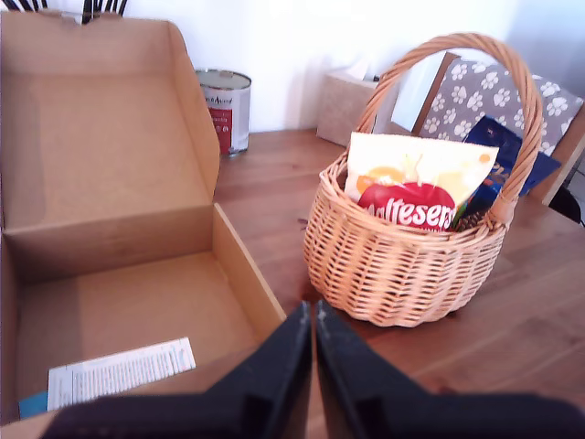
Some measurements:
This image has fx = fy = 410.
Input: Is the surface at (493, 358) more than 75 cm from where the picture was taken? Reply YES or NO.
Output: NO.
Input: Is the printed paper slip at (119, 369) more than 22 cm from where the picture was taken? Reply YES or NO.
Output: YES.
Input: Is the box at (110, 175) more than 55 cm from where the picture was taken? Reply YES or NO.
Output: NO.
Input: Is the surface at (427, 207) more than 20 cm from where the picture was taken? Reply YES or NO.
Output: YES.
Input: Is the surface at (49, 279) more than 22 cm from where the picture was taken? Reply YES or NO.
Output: YES.
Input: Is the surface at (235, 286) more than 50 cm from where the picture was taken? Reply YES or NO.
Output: NO.
